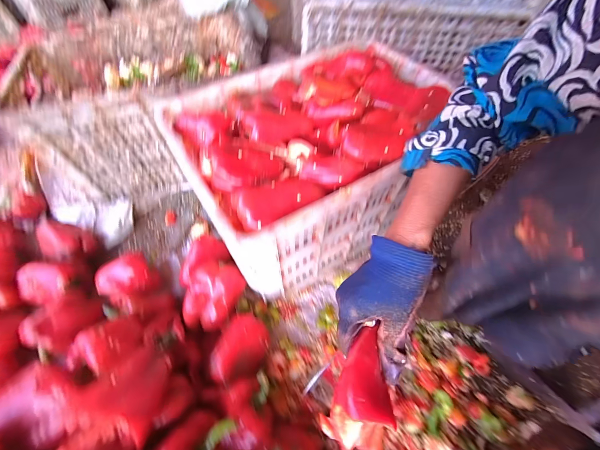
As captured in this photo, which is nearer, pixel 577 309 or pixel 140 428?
pixel 577 309

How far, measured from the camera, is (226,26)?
0.734 m

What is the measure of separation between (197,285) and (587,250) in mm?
480

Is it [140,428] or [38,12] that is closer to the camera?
[140,428]

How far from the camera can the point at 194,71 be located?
70.5 cm

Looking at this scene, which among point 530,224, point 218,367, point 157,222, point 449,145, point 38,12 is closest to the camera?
point 530,224

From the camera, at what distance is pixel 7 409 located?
33.5 centimetres

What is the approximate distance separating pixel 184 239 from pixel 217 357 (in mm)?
320

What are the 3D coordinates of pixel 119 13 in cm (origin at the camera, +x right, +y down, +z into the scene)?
(-94.6, -110.5, 135.7)

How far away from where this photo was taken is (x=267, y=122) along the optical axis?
426 mm

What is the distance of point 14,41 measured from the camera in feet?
4.167

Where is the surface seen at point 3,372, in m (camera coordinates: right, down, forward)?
(-0.494, 0.245, 0.430)

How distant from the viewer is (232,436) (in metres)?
0.365

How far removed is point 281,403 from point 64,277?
491 mm

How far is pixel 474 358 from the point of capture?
487 millimetres

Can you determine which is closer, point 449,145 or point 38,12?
point 449,145

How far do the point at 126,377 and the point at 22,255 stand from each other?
0.465m

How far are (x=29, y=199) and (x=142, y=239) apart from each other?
30.9 cm

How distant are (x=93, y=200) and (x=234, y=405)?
61.2cm

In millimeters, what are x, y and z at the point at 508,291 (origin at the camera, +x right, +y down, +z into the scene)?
(141, 46, 176)

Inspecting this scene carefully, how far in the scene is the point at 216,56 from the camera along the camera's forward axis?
80.7cm

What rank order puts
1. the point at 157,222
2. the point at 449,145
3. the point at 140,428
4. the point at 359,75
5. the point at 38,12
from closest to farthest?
the point at 449,145 → the point at 140,428 → the point at 359,75 → the point at 157,222 → the point at 38,12

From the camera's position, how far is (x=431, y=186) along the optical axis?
0.878 feet
